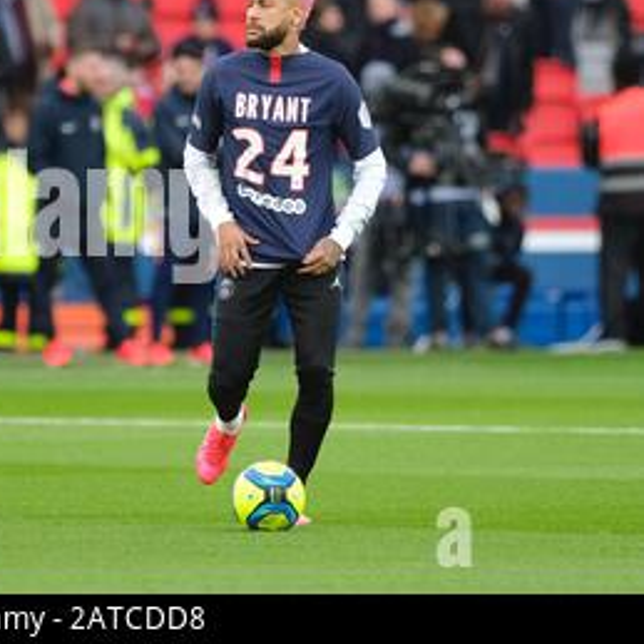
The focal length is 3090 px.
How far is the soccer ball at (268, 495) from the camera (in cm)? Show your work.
Edges: (231, 495), (306, 495)
Real size ≈ 30.6 cm
Apparent size = 306 - 231 = 75 px
Distance from the camera = focal length * real size / apparent size = 3090 * 30.6 / 75 = 1260.7 cm
